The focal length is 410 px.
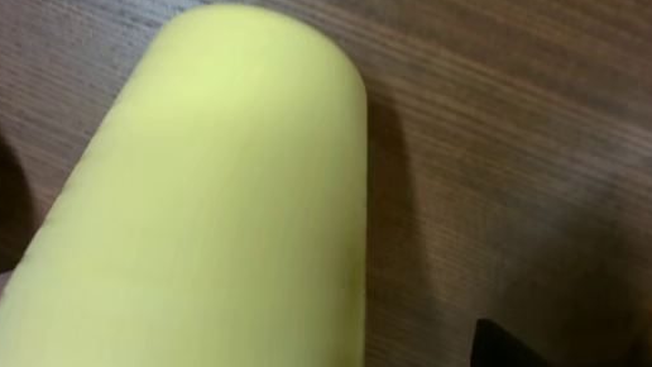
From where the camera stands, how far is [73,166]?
15.1 cm

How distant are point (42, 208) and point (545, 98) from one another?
18.4 centimetres

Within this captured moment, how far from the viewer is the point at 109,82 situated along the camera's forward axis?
0.145m

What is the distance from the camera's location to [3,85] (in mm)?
148

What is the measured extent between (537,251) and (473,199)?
1.25 inches

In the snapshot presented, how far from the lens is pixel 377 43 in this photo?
138 millimetres

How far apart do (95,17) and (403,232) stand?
129 millimetres

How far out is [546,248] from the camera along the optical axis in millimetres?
146

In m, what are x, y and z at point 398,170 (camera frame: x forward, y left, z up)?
(0.145, -0.026, 0.005)

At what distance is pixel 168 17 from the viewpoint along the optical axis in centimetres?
14.1

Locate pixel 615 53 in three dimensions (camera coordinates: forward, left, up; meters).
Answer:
(0.134, -0.098, 0.044)

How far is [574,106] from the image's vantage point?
13.7cm

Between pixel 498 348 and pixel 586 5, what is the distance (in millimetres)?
118

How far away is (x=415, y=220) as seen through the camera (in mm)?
147

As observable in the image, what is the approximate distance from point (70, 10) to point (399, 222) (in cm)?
13.4

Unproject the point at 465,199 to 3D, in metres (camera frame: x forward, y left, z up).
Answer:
(0.145, -0.050, -0.006)

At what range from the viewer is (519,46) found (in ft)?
0.444
